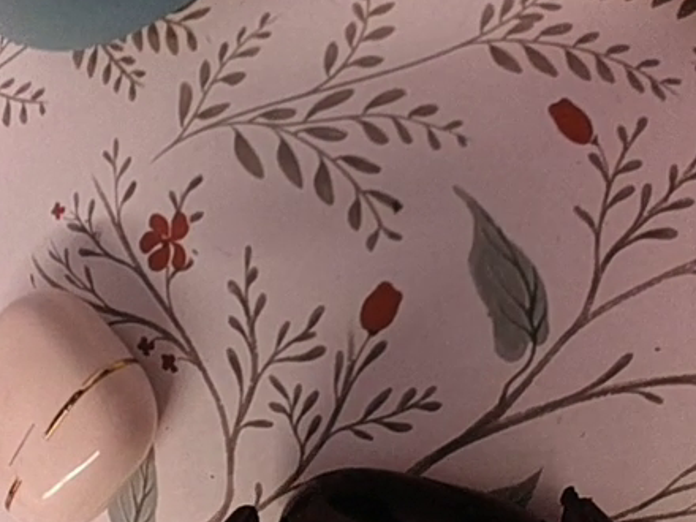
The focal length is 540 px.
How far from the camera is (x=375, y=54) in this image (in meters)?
0.101

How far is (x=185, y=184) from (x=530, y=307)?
0.073m

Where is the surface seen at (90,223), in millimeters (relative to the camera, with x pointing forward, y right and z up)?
(115, -59, 8)

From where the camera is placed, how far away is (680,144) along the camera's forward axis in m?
0.087

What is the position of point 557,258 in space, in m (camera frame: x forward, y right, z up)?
(0.093, 0.038, 0.000)

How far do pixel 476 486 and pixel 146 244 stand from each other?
0.276 feet

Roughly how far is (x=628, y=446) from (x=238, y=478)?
3.14 inches

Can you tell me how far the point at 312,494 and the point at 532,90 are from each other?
0.082 m

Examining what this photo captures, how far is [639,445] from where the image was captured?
8.9 cm

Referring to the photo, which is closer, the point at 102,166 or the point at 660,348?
the point at 660,348

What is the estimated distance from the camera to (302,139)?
0.340 feet

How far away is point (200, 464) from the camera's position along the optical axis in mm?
109

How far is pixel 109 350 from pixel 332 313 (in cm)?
4.4

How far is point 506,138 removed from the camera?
0.095m

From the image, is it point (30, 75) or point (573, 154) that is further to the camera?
point (30, 75)

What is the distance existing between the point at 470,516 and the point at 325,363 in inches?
1.59

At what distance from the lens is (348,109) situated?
0.334 feet

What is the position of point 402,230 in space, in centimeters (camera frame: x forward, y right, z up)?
(9.9, 1.0, 0.6)

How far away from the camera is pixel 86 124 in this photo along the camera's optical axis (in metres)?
0.116

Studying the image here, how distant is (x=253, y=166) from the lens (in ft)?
0.348

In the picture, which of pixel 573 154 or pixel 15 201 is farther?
pixel 15 201
